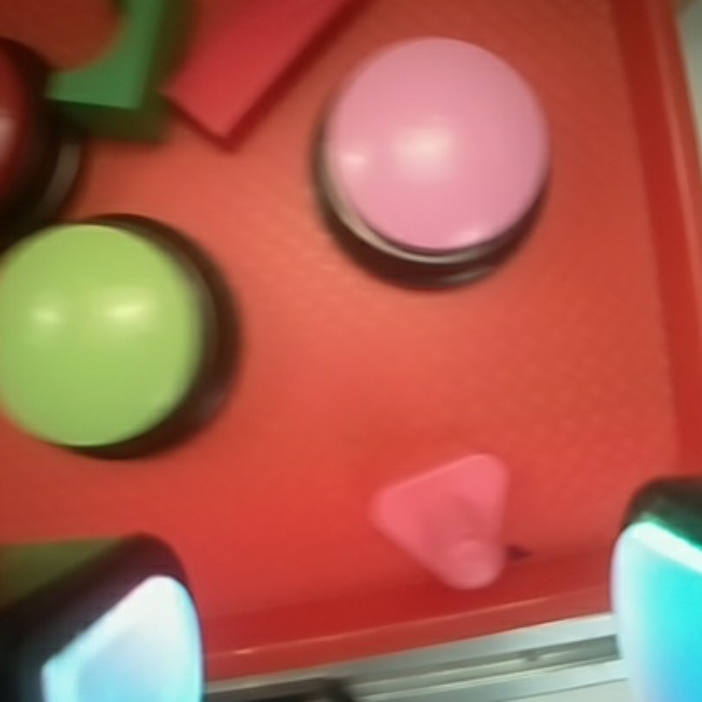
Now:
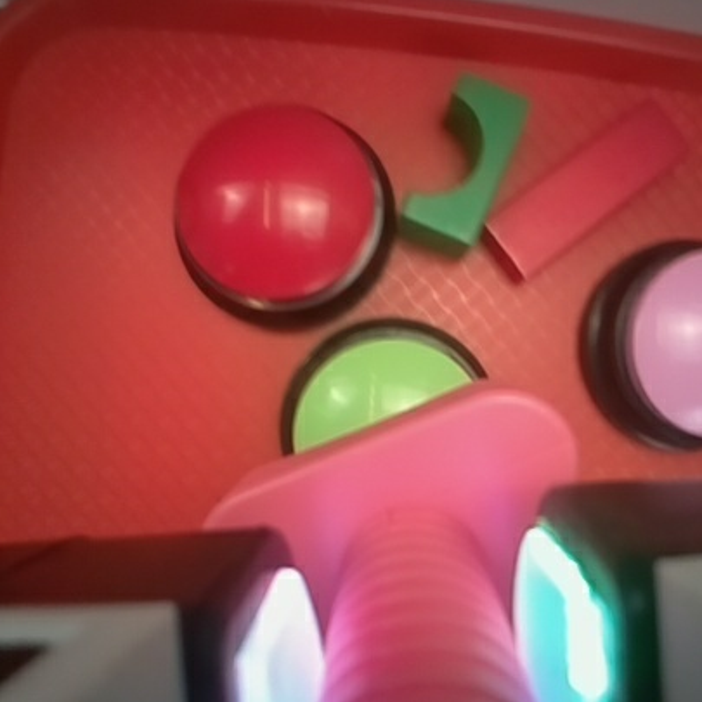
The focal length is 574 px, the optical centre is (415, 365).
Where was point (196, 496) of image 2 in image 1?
out of view
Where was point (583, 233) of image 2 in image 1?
[276, 72]
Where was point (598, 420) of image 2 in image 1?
[363, 278]
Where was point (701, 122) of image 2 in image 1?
out of view
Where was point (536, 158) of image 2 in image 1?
[220, 14]
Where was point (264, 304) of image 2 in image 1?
out of view
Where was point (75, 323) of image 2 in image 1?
out of view
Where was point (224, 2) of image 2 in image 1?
out of view
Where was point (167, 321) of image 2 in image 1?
out of view
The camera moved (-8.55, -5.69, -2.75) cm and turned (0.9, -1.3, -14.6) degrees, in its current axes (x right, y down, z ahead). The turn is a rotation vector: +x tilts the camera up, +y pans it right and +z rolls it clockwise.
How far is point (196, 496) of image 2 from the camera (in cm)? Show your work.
In image 1: out of view, so can't triangulate
Estimated depth ≈ 23.6 cm
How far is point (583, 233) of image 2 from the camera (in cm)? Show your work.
In image 1: (276, 72)
Lens distortion: too large to triangulate
Estimated depth ≈ 23.1 cm
